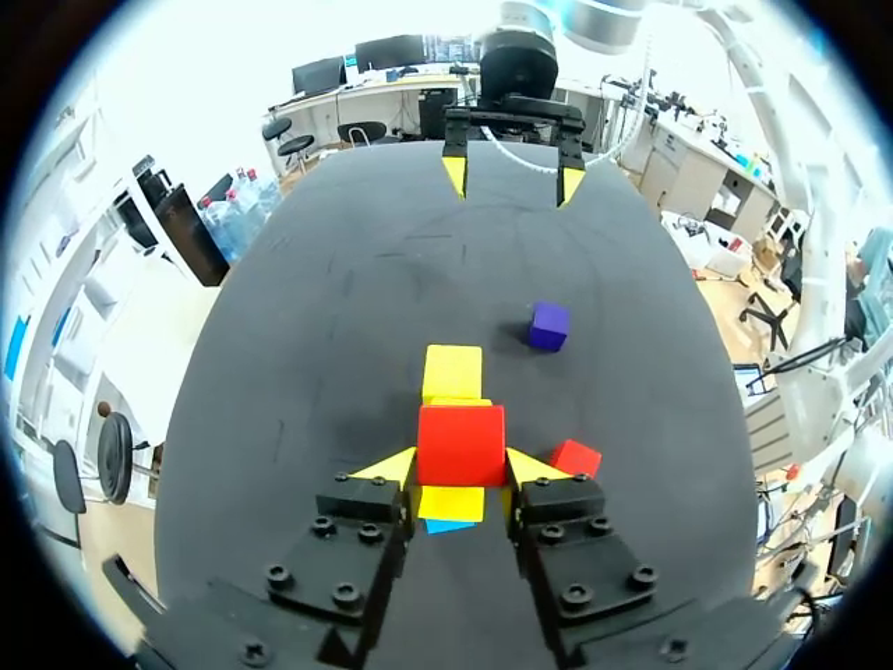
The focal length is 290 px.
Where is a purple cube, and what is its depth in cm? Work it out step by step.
Location: (550, 327)
Edges: (545, 350), (554, 304)
Size in pixels = sqrt((554 - 545)^2 + (350 - 304)^2) = 47 px
Real size: about 4.1 cm
Distance = focal length * real size / size in pixels = 290 * 4.1 / 47 = 25.3 cm
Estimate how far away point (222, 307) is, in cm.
30.0
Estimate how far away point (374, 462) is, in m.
0.211
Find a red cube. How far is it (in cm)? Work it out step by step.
Location: (461, 445)
Edges: (417, 445), (504, 445)
Size in pixels = 504 - 417 = 87 px
Real size: about 3.1 cm
Distance = focal length * real size / size in pixels = 290 * 3.1 / 87 = 10.3 cm
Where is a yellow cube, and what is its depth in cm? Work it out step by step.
Location: (454, 369)
Edges: (424, 374), (482, 374)
Size in pixels = 482 - 424 = 58 px
Real size: about 3.0 cm
Distance = focal length * real size / size in pixels = 290 * 3.0 / 58 = 15.0 cm
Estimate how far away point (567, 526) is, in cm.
6.1
